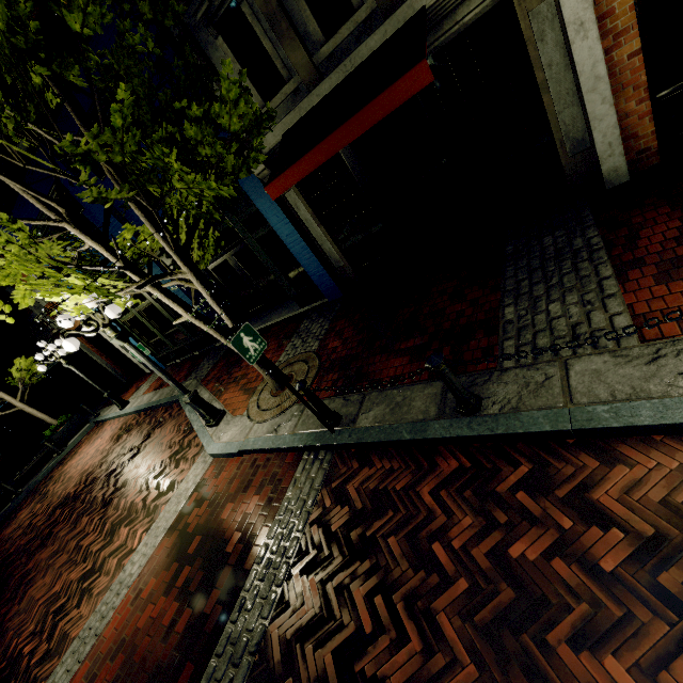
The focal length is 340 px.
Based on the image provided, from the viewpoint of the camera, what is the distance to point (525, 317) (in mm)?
4301

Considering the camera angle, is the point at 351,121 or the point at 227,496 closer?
the point at 351,121

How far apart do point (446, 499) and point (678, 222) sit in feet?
13.8

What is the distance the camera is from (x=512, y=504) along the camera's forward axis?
9.66 feet

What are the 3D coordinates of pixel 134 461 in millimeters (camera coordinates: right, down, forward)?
(-5447, 3167, 9008)

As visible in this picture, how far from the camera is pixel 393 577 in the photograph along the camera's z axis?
307 centimetres

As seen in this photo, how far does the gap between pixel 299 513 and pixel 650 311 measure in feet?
14.6

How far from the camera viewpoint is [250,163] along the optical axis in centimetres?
463

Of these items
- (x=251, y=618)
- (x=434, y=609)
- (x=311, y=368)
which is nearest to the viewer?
(x=434, y=609)

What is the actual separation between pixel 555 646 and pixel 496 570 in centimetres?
53

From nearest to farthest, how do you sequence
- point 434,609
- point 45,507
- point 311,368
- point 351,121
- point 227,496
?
point 434,609 → point 351,121 → point 227,496 → point 311,368 → point 45,507

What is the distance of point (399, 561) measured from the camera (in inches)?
124

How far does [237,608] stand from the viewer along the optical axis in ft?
12.4

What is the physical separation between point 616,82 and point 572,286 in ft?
9.96

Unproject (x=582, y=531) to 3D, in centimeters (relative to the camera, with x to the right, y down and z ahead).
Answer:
(179, 141, 253)

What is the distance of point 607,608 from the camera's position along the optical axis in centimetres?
218

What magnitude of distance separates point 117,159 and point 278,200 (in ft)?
14.7

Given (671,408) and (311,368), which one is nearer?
(671,408)

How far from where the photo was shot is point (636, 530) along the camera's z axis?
2.37 meters

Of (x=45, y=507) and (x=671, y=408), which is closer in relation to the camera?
(x=671, y=408)

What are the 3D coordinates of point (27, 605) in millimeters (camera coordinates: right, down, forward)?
(-6137, 5157, 6668)

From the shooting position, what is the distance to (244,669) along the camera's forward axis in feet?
10.6

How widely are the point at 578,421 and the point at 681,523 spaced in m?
0.90
